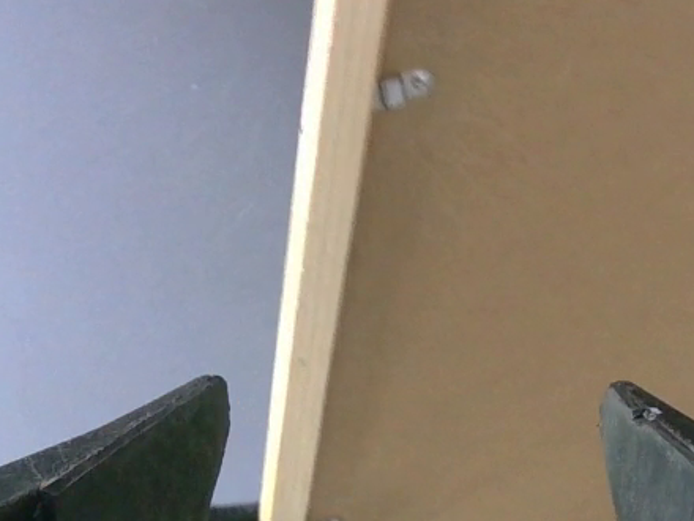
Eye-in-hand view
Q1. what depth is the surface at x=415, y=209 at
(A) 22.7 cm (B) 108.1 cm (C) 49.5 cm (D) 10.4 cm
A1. A

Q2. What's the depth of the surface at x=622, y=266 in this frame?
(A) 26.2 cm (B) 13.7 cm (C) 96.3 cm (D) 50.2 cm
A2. A

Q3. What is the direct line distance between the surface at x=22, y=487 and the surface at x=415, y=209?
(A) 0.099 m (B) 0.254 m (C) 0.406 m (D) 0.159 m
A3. D

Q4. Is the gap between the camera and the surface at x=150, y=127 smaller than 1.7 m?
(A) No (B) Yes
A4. B

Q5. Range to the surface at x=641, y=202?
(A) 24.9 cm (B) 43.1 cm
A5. A

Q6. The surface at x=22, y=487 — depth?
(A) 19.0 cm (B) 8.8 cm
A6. B

